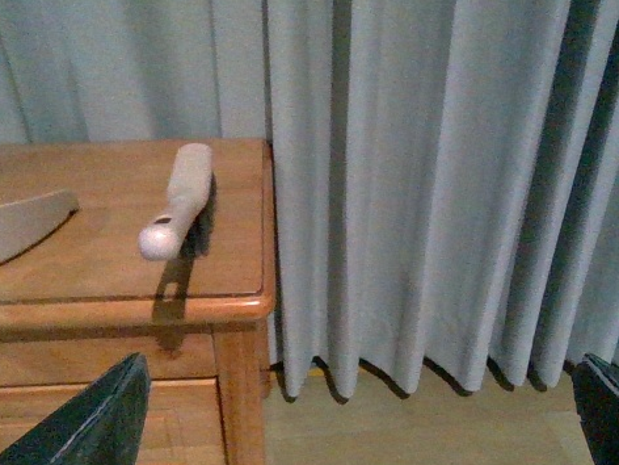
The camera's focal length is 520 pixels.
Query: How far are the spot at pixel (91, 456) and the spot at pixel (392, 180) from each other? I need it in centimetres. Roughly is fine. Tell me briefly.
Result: About 78 cm, straight-line.
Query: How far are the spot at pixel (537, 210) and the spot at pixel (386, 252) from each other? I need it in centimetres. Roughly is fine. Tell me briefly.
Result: About 25 cm, straight-line.
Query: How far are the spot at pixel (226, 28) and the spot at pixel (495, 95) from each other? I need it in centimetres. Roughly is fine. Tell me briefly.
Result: About 39 cm, straight-line.
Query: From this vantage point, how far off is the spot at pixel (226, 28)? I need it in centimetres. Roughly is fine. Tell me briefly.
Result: The camera is 69 cm from the spot at pixel (226, 28).
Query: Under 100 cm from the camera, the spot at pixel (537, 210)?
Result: yes
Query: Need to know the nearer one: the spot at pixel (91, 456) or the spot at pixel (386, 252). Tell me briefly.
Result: The spot at pixel (91, 456) is in front.
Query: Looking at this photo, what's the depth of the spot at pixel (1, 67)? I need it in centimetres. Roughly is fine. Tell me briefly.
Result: Its depth is about 70 cm.
